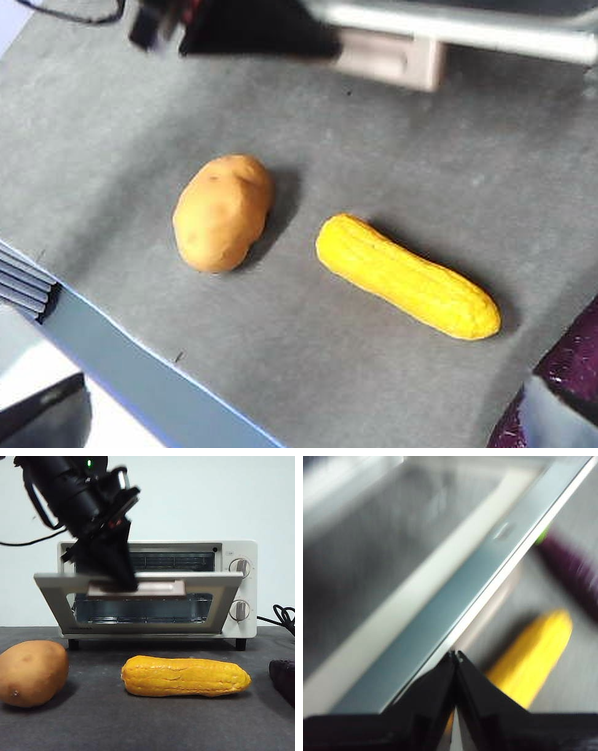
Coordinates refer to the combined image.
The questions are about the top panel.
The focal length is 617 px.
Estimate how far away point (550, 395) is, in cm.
11.8
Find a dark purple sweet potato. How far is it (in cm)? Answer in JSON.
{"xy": [593, 355], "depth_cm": 29.9}
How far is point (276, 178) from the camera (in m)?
0.489
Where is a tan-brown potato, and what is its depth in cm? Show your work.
Location: (222, 211)
Endpoints: (190, 266), (254, 158)
Apparent span = sqrt((254 - 190)^2 + (266 - 158)^2) = 126 px
Actual span: about 9.2 cm
Depth = focal length * actual span / apparent span = 617 * 9.2 / 126 = 45.1 cm
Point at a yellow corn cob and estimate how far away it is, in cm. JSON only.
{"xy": [406, 275], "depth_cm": 36.1}
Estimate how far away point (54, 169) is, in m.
0.639
